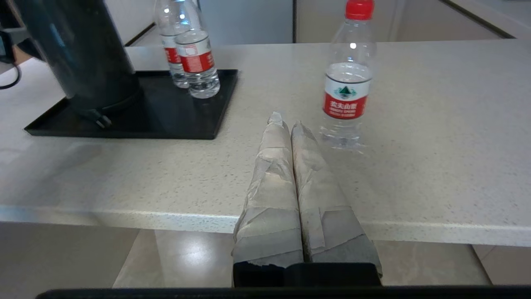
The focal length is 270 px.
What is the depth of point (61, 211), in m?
0.360
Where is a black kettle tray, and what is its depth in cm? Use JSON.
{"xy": [170, 115], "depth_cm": 50.8}
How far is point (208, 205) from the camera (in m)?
0.353
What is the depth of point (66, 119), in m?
0.517
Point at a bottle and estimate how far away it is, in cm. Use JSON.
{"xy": [353, 46], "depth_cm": 32.2}
